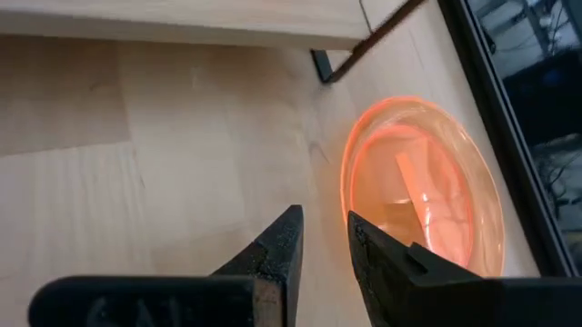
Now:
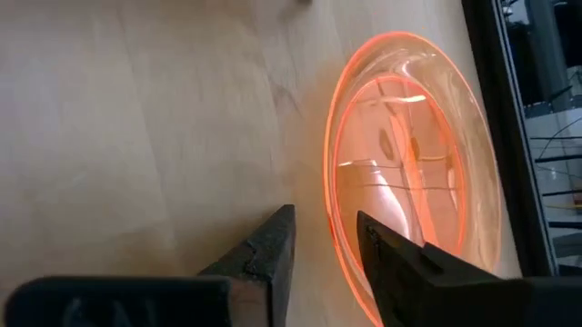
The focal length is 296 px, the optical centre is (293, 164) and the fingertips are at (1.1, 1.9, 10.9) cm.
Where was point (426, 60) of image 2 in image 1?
[422, 111]
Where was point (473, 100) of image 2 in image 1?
[466, 137]
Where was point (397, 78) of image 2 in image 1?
[399, 128]
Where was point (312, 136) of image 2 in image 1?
[334, 173]
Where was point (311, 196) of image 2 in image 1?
[335, 214]
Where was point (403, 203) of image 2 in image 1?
[414, 221]
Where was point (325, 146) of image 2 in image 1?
[341, 177]
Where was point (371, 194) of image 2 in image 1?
[385, 215]
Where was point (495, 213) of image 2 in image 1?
[497, 227]
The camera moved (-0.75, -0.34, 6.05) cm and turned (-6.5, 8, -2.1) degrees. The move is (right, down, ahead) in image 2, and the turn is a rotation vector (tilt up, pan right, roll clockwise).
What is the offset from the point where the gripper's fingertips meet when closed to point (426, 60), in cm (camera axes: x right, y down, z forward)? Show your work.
Same point in image 1: (422, 111)
Lens distortion: small
Corrected for the turn = (422, 111) rotated by (6.5, -8, 2.1) degrees = (380, 83)
Disparity in x = 380 - 426 = -46 px
Pixels from centre = 380 - 293 = 87 px
Depth = (focal length * move right - pixels from centre * move ahead) / disparity = (296 * (-0.75) - 87 * 6.05) / (-46) = (-222 - 526.35) / (-46) = -748.35 / (-46) = 16.3 cm
Right of the camera = (x - centre x) * depth / focal length = (426 - 293) * 16.3 / 296 = 7.3 cm
Down from the camera = (y - centre y) * depth / focal length = (60 - 164) * 16.3 / 296 = -5.7 cm
From the fingertips = (right, down, depth) - fingertips = (7.3, -5.7, 16.3) - (1.1, 1.9, 10.9) = (6.2, -7.6, 5.4) cm
Is that point where the fingertips would close? no
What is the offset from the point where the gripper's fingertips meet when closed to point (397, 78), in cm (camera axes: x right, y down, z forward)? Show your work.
Same point in image 1: (399, 128)
Lens distortion: small
Corrected for the turn = (399, 128) rotated by (6.5, -8, 2.1) degrees = (358, 99)
Disparity in x = 358 - 397 = -39 px
Pixels from centre = 358 - 293 = 65 px
Depth = (focal length * move right - pixels from centre * move ahead) / disparity = (296 * (-0.75) - 65 * 6.05) / (-39) = (-222 - 393.25) / (-39) = -615.25 / (-39) = 15.8 cm
Right of the camera = (x - centre x) * depth / focal length = (397 - 293) * 15.8 / 296 = 5.6 cm
Down from the camera = (y - centre y) * depth / focal length = (78 - 164) * 15.8 / 296 = -4.6 cm
From the fingertips = (right, down, depth) - fingertips = (5.6, -4.6, 15.8) - (1.1, 1.9, 10.9) = (4.5, -6.5, 4.9) cm
Is that point where the fingertips would close? no
